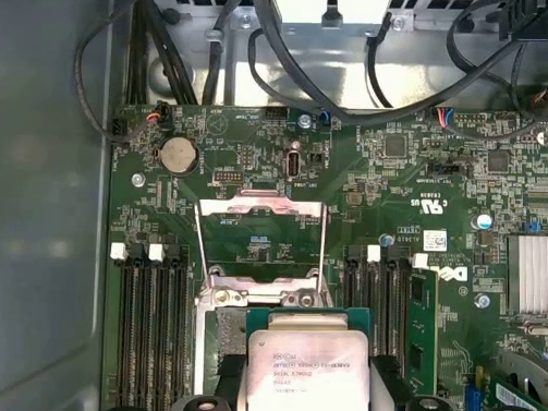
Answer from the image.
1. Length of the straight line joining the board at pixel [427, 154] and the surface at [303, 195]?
7.4 centimetres
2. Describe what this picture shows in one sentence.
A gripper holds a processor near an open metal socket frame on a green computer motherboard, with memory slots on both sides and black cables running across the top.
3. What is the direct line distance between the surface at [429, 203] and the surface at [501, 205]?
4.0 centimetres
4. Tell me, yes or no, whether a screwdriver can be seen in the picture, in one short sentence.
No, there is no screwdriver in view.
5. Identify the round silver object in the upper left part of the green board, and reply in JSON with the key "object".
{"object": "coin cell battery"}
